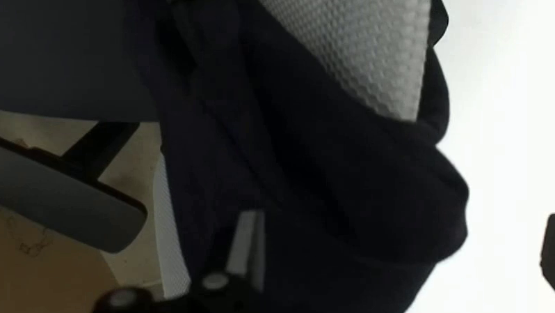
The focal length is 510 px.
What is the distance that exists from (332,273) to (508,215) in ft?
1.56

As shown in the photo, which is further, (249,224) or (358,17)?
(358,17)

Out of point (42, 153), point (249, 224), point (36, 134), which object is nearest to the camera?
point (249, 224)

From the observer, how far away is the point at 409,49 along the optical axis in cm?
15.8

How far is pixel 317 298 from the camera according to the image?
18.4 centimetres

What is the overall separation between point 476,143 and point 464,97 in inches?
2.24

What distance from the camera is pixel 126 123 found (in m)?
0.90

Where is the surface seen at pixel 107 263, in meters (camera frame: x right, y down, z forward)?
(-0.511, 0.324, 1.561)

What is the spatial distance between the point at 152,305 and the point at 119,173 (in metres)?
1.36

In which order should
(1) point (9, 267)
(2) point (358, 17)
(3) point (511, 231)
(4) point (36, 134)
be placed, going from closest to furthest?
(2) point (358, 17) → (3) point (511, 231) → (1) point (9, 267) → (4) point (36, 134)

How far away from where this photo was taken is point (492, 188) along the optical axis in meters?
0.56

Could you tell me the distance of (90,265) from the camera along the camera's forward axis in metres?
1.49

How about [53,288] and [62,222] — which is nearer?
[62,222]

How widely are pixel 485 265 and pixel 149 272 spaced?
1.21 meters

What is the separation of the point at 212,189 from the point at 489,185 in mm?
447

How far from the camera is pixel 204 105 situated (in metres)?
0.19

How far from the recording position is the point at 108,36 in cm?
72.3

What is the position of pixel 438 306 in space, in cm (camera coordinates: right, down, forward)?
(21.0, 19.5, 64.7)

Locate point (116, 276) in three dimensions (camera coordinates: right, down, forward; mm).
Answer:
(-499, 374, 1608)

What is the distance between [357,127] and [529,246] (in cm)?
53.4

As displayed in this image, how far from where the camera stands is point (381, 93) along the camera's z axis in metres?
0.17

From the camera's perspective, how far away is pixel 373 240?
0.17 m

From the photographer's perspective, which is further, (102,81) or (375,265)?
(102,81)
